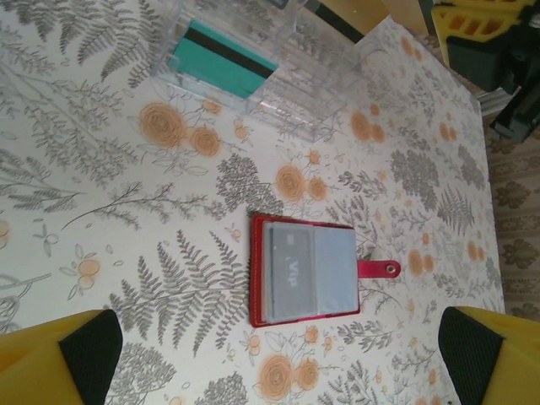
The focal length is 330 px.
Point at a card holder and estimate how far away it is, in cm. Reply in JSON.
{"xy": [335, 262], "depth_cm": 36.9}
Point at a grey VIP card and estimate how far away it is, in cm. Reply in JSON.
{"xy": [287, 270], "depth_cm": 32.5}
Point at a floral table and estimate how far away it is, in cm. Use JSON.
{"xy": [127, 211], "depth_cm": 25.2}
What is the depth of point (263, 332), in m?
0.307
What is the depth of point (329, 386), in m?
0.345
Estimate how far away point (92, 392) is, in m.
0.081
